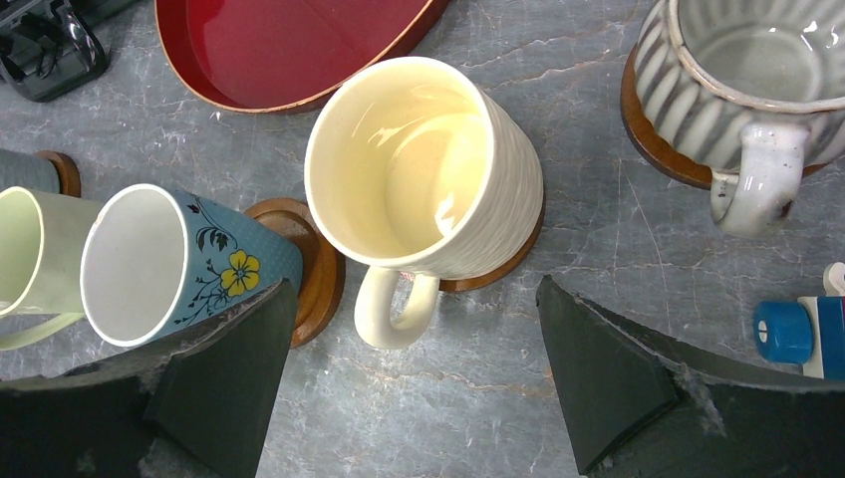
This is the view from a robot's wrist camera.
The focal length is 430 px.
### Estimate how far the blue mug at [139, 284] sits to the left or right of the gripper tips. In meters, please.
Left: 0.16 m.

### Check the distance from my fingertips to the cream mug at [423, 174]. In meters, please.
0.12 m.

### Which way is the pale green mug at [48, 219] from the gripper, left or right?
Left.

### After a 0.2 m push forward along its pointing axis, is the end effector still shy of the pale green mug at [48, 219]? True or false?
False.

